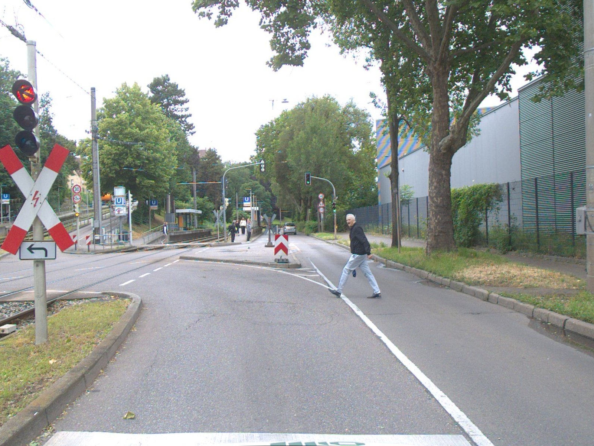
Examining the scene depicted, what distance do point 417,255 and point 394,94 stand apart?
584 cm

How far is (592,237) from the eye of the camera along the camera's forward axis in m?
10.8

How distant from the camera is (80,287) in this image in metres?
14.8

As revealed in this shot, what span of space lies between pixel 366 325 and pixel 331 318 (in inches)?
30.7

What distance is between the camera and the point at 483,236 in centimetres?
2684

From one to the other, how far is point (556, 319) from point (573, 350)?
2123 mm

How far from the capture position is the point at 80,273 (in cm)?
2011

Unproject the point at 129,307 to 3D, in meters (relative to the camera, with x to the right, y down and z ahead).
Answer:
(-2.86, 1.38, 10.22)

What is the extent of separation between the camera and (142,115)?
194 ft

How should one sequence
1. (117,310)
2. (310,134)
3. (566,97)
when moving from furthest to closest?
1. (310,134)
2. (566,97)
3. (117,310)

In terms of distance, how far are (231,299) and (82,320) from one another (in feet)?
12.9

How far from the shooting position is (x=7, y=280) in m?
18.5

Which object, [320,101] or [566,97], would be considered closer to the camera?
[566,97]

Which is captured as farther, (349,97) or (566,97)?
(349,97)

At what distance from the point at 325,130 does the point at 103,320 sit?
2383 inches

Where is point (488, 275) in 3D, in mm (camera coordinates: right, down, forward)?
(4645, 1210, 14636)

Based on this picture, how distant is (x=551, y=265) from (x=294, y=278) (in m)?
7.54

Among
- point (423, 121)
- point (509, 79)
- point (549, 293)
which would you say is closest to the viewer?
point (549, 293)

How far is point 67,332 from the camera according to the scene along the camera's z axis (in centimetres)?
767

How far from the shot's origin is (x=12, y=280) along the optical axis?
729 inches

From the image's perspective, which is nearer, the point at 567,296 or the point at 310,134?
the point at 567,296

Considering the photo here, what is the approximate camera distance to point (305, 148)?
67845 mm

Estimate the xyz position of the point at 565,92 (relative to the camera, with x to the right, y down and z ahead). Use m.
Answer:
(6.83, -3.15, 15.34)
